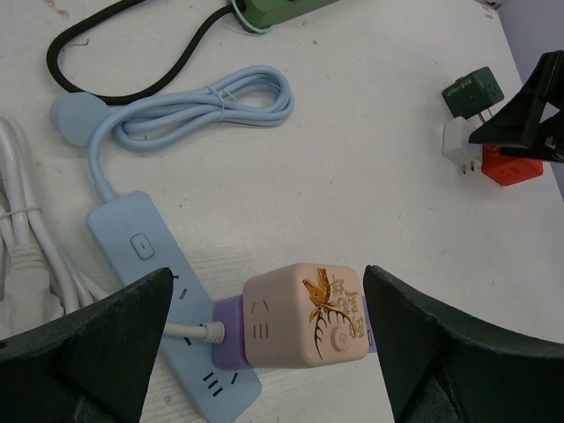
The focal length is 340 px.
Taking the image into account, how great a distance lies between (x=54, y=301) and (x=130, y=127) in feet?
0.430

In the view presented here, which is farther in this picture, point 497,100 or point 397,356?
point 497,100

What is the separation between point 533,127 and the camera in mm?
375

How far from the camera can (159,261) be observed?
235mm

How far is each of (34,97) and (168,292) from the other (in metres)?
0.208

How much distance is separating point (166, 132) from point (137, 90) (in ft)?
0.159

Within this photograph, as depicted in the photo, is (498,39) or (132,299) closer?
(132,299)

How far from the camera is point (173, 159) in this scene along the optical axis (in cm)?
28.9

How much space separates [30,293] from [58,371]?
0.142 metres

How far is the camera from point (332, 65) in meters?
0.420

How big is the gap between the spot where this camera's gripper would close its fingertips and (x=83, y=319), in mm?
75

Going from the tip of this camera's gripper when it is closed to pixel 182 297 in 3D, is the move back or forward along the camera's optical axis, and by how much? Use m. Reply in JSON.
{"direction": "forward", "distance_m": 0.088}

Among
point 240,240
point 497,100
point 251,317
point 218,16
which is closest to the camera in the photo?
point 251,317

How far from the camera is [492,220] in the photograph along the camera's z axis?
508 mm

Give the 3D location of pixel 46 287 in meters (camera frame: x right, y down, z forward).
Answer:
(-0.135, 0.041, 0.189)

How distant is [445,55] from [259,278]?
0.546m

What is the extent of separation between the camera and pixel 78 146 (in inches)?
10.03

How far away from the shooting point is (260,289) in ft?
0.685

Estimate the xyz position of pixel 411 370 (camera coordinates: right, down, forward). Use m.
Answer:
(0.035, 0.044, 0.096)

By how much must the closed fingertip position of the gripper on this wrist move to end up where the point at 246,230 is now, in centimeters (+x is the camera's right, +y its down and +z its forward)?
(-2.8, -1.0, 15.8)

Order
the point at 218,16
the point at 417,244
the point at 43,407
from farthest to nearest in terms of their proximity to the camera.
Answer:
the point at 417,244
the point at 218,16
the point at 43,407

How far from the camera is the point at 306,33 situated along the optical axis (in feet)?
1.353

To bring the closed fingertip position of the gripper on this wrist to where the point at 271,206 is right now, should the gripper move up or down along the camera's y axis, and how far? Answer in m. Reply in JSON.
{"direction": "up", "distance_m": 0.032}

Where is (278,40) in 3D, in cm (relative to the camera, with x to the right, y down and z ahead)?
(-1.0, -19.6, 38.6)

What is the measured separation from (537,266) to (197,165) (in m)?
0.548

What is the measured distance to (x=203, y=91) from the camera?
29.3 cm

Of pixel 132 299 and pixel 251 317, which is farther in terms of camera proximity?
pixel 251 317
